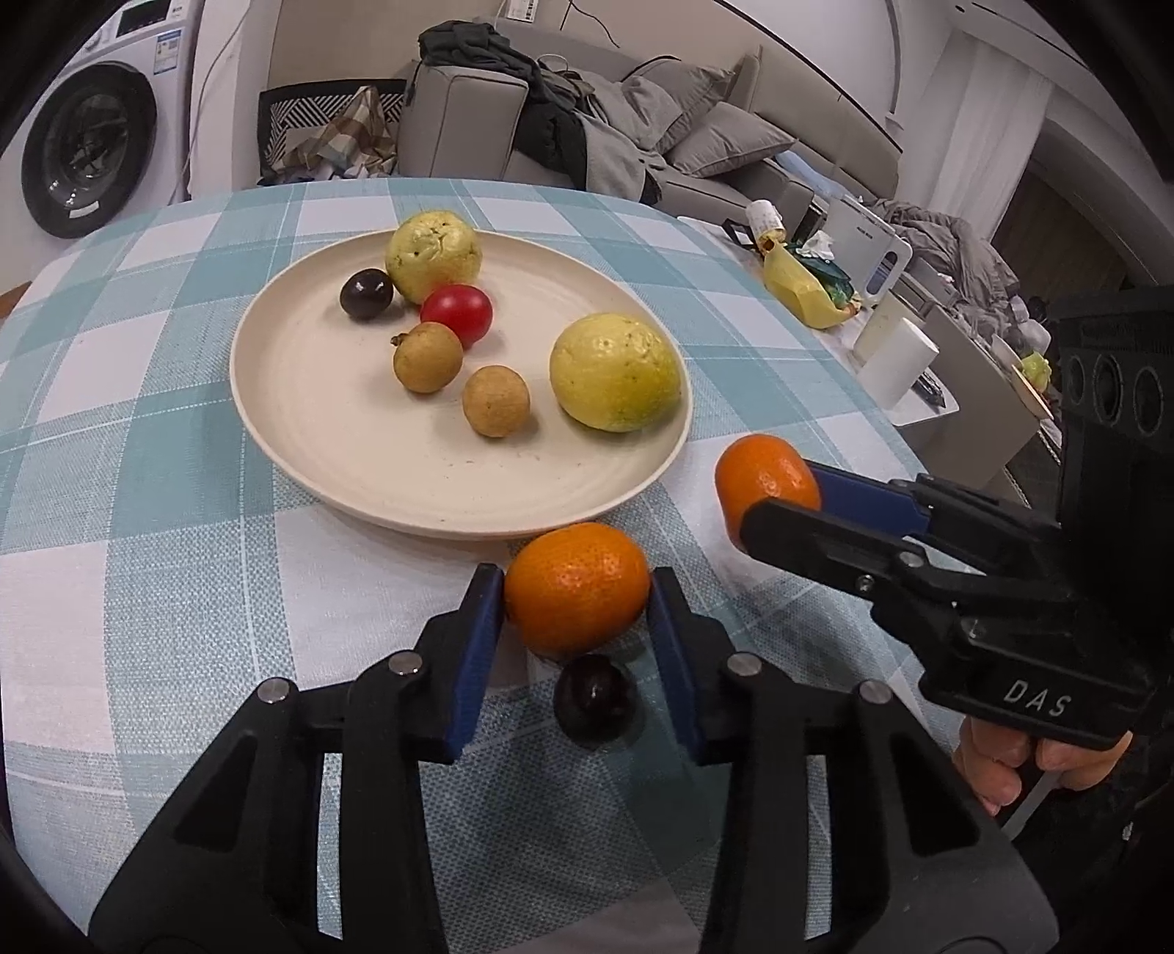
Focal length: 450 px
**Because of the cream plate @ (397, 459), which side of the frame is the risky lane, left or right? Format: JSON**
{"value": "left"}

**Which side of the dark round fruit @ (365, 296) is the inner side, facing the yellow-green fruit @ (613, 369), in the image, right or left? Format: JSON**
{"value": "right"}

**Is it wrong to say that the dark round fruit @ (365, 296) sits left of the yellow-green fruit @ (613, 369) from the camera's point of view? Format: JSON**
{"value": "no"}

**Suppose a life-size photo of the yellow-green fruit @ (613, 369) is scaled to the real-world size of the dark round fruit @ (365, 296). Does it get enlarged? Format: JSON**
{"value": "no"}

